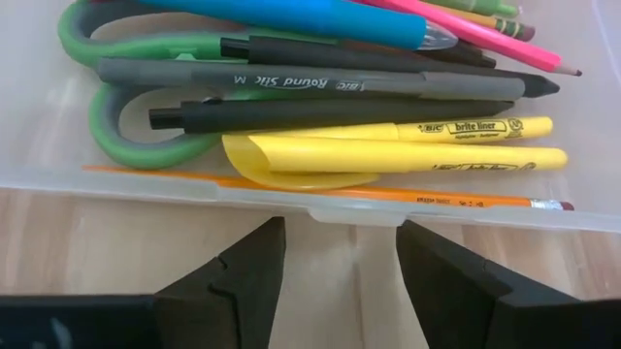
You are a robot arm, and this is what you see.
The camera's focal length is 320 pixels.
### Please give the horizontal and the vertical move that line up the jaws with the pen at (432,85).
Right: 34 millimetres, up: 46 millimetres

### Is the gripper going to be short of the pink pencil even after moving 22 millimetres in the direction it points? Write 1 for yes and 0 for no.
1

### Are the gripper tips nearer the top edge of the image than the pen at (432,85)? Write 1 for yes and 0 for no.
0

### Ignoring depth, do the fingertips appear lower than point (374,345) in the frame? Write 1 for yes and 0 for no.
0

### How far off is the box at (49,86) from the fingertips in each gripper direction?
Left: 114 millimetres, up: 46 millimetres, forward: 31 millimetres

